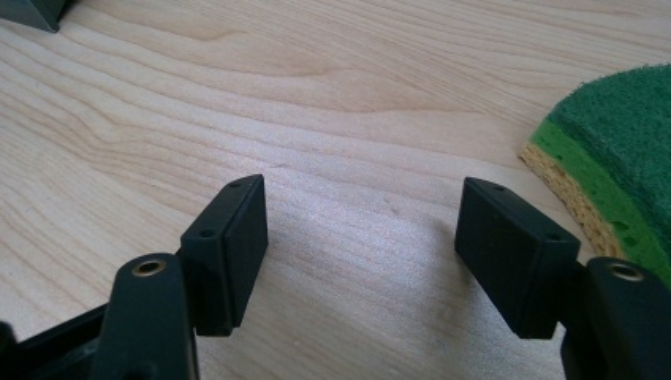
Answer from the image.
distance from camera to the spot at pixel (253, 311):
3.8 inches
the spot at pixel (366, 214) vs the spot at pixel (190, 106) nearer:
the spot at pixel (366, 214)
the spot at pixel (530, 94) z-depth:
5.5 inches
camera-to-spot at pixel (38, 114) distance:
5.1 inches
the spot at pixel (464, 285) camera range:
4.0 inches
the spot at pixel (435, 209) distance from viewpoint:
4.5 inches
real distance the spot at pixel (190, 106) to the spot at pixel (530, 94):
5.4 inches
